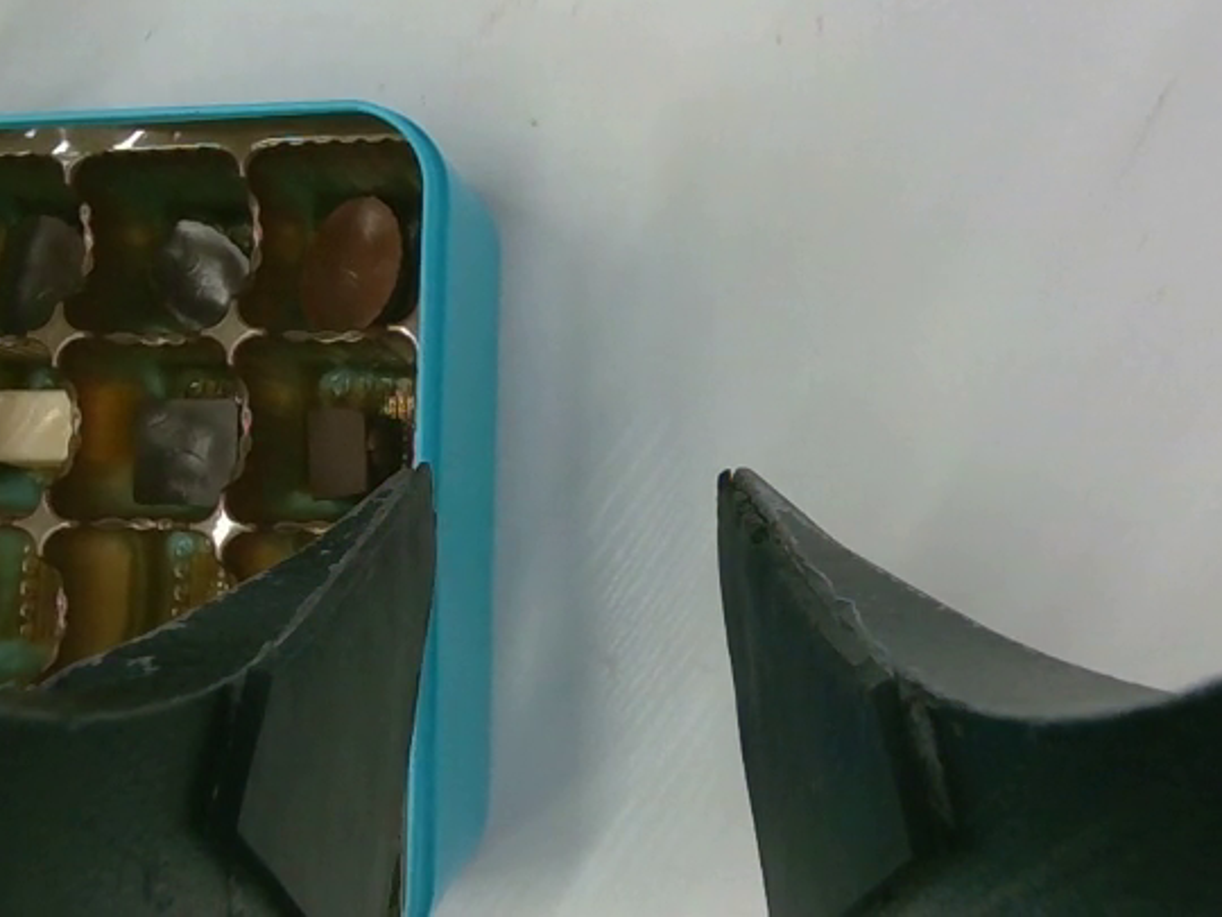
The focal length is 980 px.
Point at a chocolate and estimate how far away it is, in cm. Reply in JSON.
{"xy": [351, 261], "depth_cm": 23.7}
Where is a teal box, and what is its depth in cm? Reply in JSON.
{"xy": [451, 804], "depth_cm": 21.2}
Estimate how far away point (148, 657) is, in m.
0.078
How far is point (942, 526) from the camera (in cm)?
24.1
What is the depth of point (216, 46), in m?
0.279
